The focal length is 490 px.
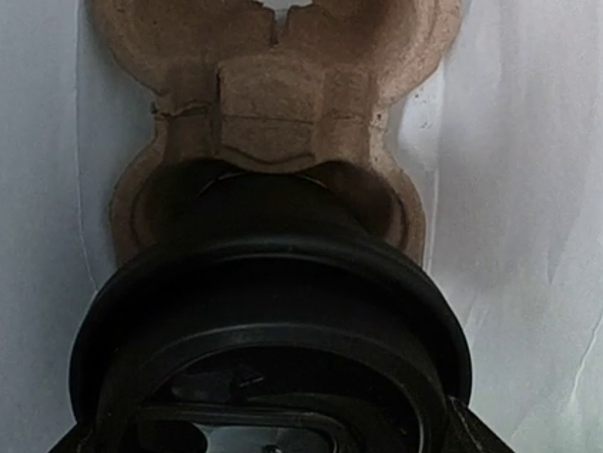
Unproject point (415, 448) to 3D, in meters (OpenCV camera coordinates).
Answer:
(0.022, 0.043, 0.087)

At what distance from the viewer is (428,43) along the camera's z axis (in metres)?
0.119

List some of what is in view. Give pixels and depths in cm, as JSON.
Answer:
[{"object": "brown moulded-pulp carrier", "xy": [281, 19], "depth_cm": 13.1}, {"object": "lidded cup", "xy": [268, 345], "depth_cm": 7.6}]

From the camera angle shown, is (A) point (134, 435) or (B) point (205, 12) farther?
(B) point (205, 12)

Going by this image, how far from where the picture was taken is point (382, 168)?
136mm

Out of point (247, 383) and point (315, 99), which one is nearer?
point (247, 383)

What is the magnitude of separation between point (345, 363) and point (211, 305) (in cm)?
2.5

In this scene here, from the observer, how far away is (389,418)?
0.278 ft

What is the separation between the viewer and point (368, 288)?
90 mm

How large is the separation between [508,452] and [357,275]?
0.043 metres

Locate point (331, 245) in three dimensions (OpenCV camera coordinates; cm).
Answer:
(0.5, 0.3, 8.7)

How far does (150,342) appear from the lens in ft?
0.254

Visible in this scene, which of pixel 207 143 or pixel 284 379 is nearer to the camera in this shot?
pixel 284 379

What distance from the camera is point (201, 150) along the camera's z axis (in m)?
0.135

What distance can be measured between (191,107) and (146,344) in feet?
0.247

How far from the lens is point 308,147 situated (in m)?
0.129

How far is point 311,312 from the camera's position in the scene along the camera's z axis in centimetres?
7.8
